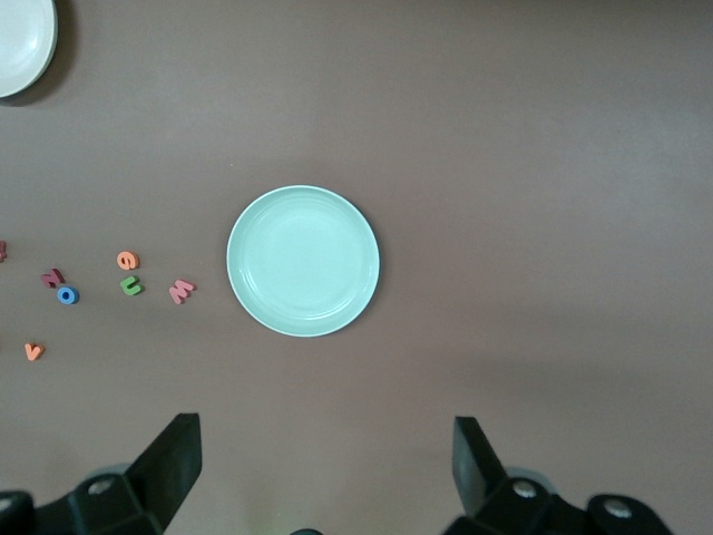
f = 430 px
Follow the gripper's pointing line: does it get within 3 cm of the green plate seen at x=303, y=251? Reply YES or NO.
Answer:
NO
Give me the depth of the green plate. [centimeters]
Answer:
The depth is 57.3 cm.
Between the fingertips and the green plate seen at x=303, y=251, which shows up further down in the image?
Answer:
In the image, the fingertips appear further down.
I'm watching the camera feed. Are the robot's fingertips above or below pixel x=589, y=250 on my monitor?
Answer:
The robot's fingertips appear below pixel x=589, y=250 in the photo.
